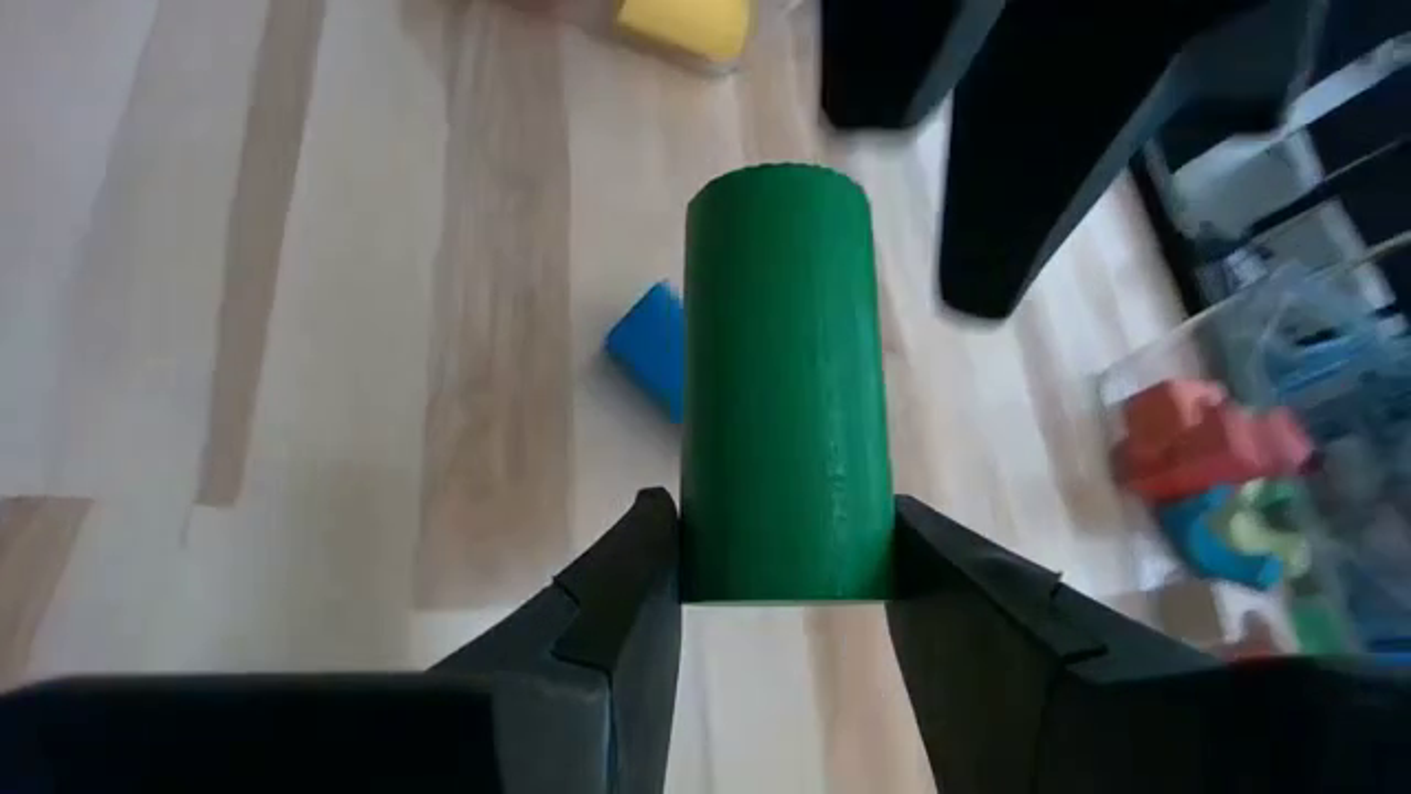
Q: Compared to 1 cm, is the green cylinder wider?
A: yes
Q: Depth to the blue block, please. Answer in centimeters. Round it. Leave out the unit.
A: 24
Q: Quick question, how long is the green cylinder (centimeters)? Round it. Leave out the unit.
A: 6
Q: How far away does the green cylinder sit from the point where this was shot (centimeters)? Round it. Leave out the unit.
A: 9
